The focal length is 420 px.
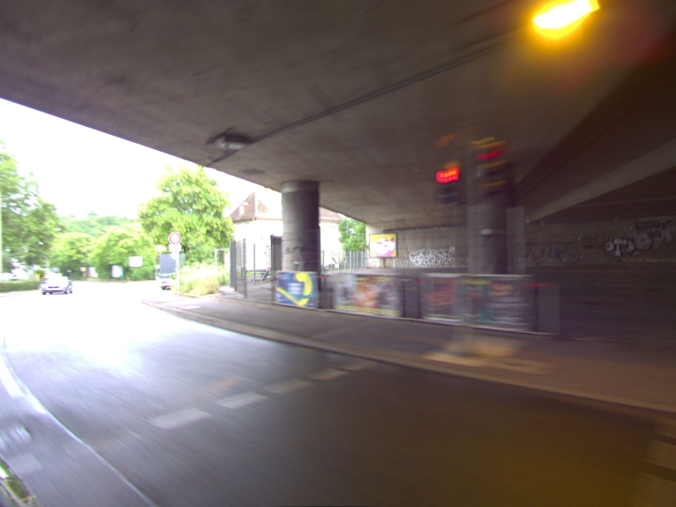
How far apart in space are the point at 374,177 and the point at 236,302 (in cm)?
687

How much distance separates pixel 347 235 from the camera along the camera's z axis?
61.6 meters

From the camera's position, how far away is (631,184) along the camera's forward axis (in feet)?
61.5

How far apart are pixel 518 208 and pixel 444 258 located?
40.3 metres

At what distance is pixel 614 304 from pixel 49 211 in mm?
55312

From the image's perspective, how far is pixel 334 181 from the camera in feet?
55.0

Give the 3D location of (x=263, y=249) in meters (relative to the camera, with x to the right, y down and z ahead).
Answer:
(-4.83, -0.22, 26.90)

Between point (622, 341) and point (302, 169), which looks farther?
point (302, 169)

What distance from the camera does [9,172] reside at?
4362cm

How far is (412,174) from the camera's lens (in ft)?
52.6

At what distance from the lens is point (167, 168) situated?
48920mm

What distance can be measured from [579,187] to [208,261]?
2689 cm

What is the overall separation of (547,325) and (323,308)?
5.56 meters

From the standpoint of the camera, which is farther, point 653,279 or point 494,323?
point 653,279

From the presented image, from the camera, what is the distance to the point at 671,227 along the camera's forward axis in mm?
35767

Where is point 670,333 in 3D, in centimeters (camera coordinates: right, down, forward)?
(563, 133, 730)

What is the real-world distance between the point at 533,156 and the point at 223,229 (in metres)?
39.6

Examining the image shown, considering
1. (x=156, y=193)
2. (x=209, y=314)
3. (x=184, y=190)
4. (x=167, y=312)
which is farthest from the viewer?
(x=156, y=193)

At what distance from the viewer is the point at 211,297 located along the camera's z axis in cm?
1762

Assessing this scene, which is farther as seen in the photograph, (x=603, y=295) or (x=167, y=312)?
(x=603, y=295)

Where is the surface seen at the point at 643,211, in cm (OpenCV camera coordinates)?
(2307, -308, 3245)

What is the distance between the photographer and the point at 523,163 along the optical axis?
14780 millimetres

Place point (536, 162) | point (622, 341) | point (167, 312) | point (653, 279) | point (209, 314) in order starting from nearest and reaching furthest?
point (622, 341) → point (209, 314) → point (167, 312) → point (536, 162) → point (653, 279)
